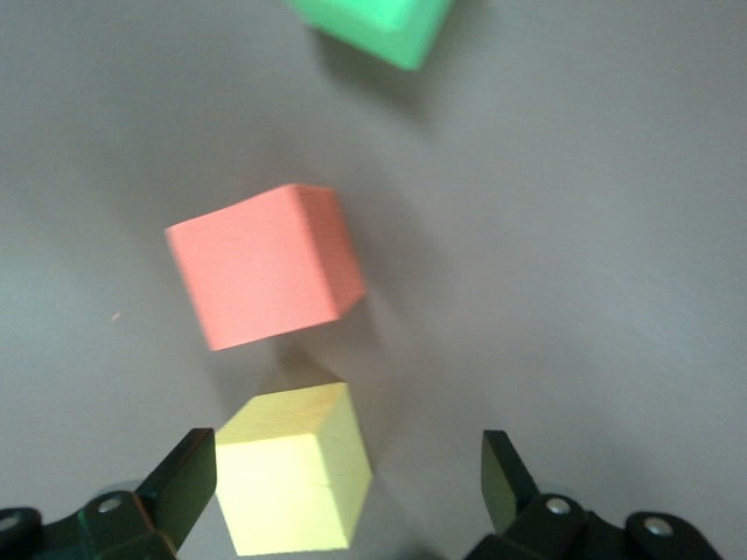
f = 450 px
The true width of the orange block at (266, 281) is 8 cm.
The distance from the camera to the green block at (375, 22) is 17 cm.
